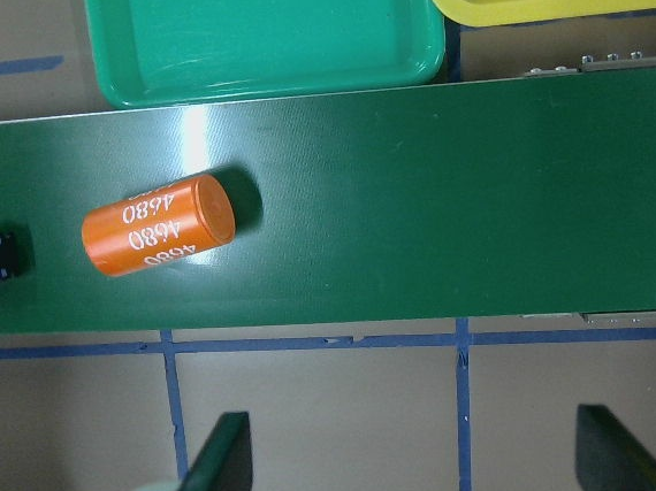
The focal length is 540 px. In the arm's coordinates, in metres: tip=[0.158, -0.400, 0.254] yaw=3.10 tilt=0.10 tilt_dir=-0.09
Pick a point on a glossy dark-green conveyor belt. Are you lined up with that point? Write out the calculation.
Glossy dark-green conveyor belt: at (543, 193)
Going straight down, the gripper lands at: (417, 284)
Error right in the picture ≈ 0.079 m
Error up in the picture ≈ 0.058 m
Picture right, in the arm's axes = (cos(yaw), sin(yaw)) = (cos(3.10), sin(3.10)) = (-0.999, 0.042)
Picture up, in the arm's axes = (-sin(yaw), cos(yaw)) = (-0.042, -0.999)
Move = error right · picture right + error up · picture up = 0.079 · (-0.999, 0.042) + 0.058 · (-0.042, -0.999) = (-0.081, -0.055) m
New position = tip + move = (0.158, -0.400) + (-0.081, -0.055) = (0.077, -0.455) m
Length of the move = √((-0.081)² + (-0.055)²) = 0.098 m
Lined up (within 0.02 m)? 0.098 ≥ 0.02, so no
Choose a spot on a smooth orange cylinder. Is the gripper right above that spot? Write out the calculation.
Smooth orange cylinder: at (182, 219)
Going straight down, the gripper lands at: (417, 284)
Error right in the picture ≈ -0.139 m
Error up in the picture ≈ 0.048 m
Picture right, in the arm's axes = (cos(yaw), sin(yaw)) = (cos(3.10), sin(3.10)) = (-0.999, 0.042)
Picture up, in the arm's axes = (-sin(yaw), cos(yaw)) = (-0.042, -0.999)
Move = error right · picture right + error up · picture up = -0.139 · (-0.999, 0.042) + 0.048 · (-0.042, -0.999) = (0.137, -0.054) m
New position = tip + move = (0.158, -0.400) + (0.137, -0.054) = (0.295, -0.454) m
Length of the move = √(0.137² + (-0.054)²) = 0.147 m
Lined up (within 0.02 m)? 0.147 ≥ 0.02, so no
